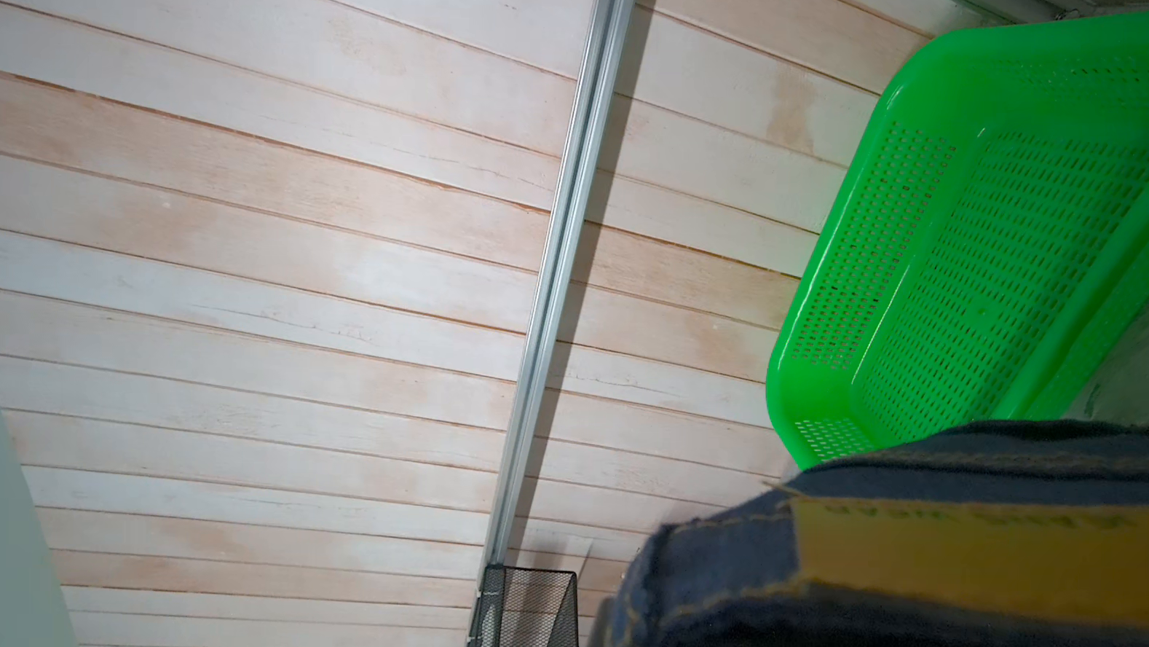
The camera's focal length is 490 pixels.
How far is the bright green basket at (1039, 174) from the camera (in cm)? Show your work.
Physical size ≈ 25.0 cm
Edges: (861, 143), (1123, 330)
Size in pixels = √((1123 − 861)² + (330 − 143)²) = 322 px
Depth = focal length × physical size / size in pixels = 490 × 25.0 / 322 = 38.0 cm
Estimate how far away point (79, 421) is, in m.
0.561
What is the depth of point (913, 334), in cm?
49.5
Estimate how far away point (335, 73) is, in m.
0.422
